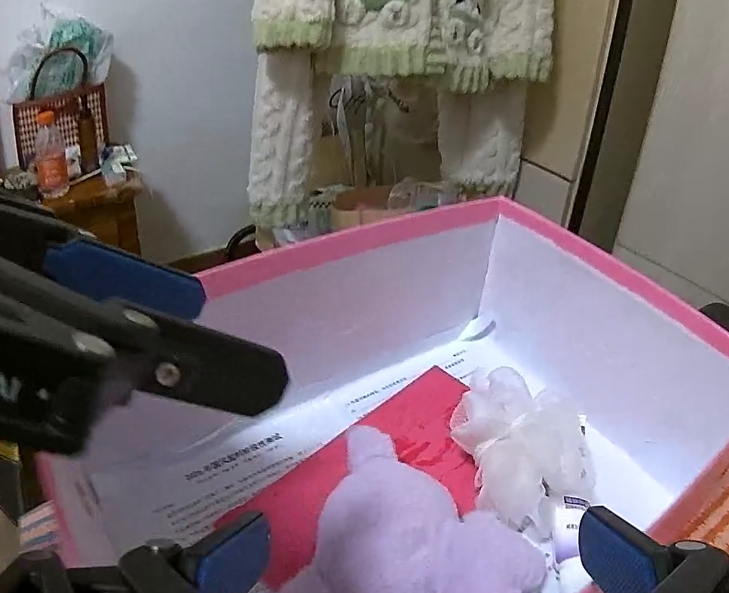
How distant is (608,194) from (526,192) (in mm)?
222

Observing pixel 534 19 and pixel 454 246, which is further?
pixel 534 19

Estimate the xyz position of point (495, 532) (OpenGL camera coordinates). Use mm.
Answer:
(58, -104, -230)

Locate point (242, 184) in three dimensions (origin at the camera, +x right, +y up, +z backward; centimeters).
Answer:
(-35.7, 33.2, -160.1)

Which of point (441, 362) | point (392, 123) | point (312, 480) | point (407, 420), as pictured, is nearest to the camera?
point (312, 480)

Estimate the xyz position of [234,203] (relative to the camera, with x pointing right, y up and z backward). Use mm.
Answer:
(-385, 281, -1622)

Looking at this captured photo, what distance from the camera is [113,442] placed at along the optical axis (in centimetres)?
26.2

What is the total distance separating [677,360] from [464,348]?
157mm

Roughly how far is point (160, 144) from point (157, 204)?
170 millimetres

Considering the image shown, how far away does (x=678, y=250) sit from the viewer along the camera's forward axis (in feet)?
2.831

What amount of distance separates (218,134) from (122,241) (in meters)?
0.521

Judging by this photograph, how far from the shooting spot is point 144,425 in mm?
269

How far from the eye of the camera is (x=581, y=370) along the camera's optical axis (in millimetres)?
325

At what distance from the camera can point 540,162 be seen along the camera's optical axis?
1.170 meters

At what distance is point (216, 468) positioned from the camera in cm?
28.7

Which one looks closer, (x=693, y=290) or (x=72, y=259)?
(x=72, y=259)

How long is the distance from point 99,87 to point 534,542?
129.9 centimetres

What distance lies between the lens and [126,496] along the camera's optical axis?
0.264 metres

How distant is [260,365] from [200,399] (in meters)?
0.017

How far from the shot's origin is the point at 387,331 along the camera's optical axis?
34.8 cm

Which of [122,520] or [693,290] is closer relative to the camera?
[122,520]

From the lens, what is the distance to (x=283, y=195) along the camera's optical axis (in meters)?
1.020

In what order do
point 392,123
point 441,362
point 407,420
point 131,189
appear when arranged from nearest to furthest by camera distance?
point 407,420
point 441,362
point 131,189
point 392,123
